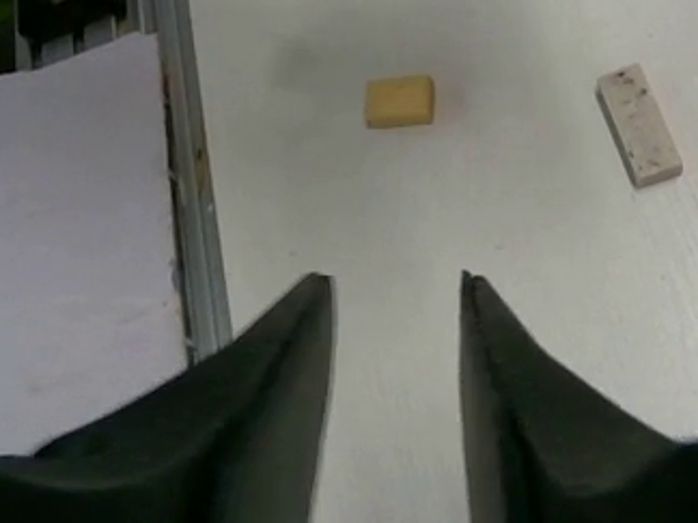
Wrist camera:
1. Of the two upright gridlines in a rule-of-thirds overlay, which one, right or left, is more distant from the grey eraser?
left
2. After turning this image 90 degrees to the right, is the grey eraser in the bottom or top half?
bottom
